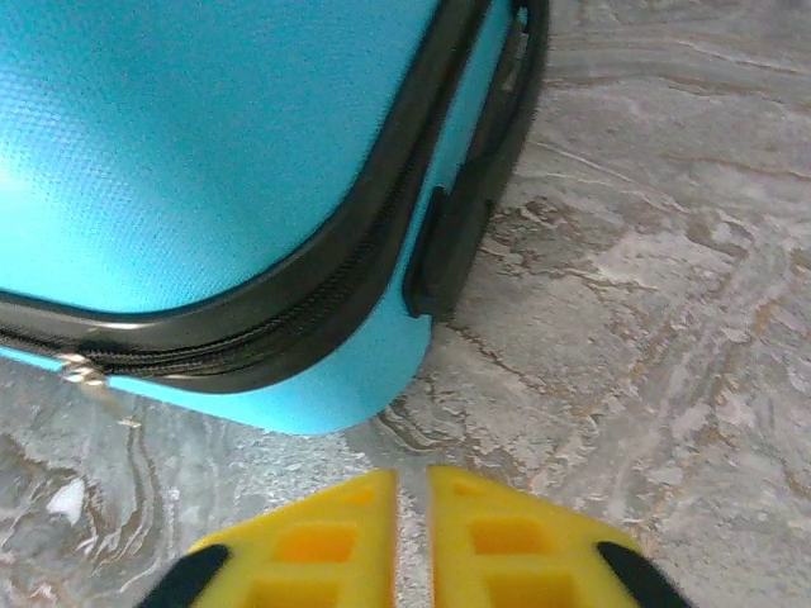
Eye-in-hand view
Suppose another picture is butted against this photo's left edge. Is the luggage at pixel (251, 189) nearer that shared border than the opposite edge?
yes
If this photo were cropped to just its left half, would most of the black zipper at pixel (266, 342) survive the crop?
yes
